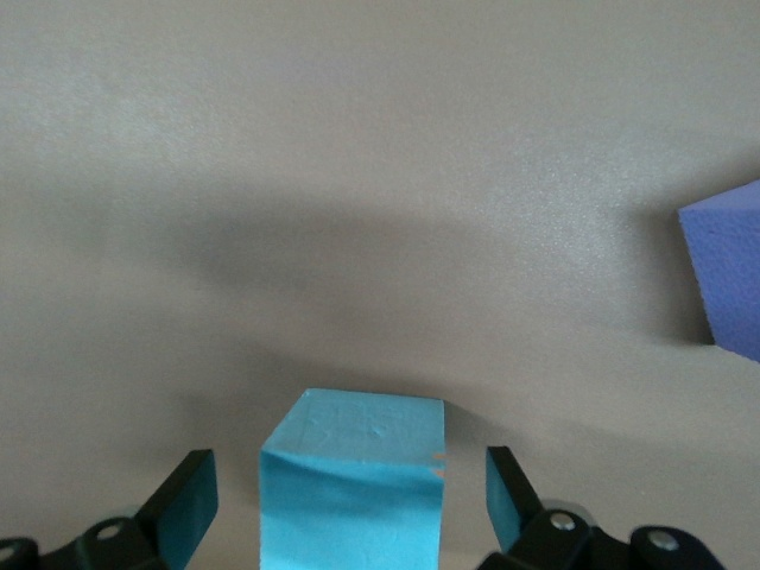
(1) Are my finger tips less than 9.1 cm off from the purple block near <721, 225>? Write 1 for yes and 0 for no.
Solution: 0
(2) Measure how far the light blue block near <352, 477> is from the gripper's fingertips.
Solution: about 2.1 cm
